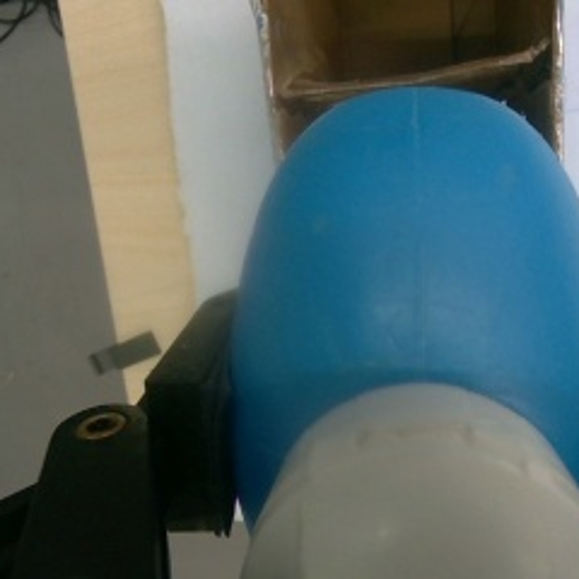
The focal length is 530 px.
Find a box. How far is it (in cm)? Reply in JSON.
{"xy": [346, 47], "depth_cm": 33.3}
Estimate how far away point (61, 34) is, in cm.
104.7
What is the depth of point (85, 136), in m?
0.40
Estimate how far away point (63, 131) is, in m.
1.08
